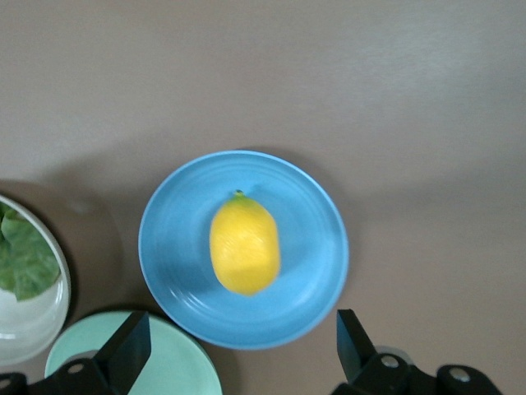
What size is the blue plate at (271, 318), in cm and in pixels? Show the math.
Real size ≈ 19.6 cm
Opposite edges: (139, 250), (348, 250)
Apparent size = 348 - 139 = 209 px
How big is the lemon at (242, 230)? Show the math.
Real size ≈ 9.0 cm
Opposite edges: (239, 191), (248, 295)
Apparent size = sqrt((248 - 239)^2 + (295 - 191)^2) = 104 px
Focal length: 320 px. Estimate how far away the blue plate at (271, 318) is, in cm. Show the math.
Depth = focal length * real size / apparent size = 320 * 19.6 / 209 = 30.0 cm
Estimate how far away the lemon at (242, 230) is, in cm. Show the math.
Depth = focal length * real size / apparent size = 320 * 9.0 / 104 = 27.7 cm
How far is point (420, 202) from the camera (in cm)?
29.9
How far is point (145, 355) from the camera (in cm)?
14.3
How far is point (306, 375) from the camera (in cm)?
34.9
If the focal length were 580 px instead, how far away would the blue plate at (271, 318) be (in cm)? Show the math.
Depth = focal length * real size / apparent size = 580 * 19.6 / 209 = 54.4 cm
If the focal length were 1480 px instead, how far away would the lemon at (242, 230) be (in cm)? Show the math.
Depth = focal length * real size / apparent size = 1480 * 9.0 / 104 = 128.1 cm
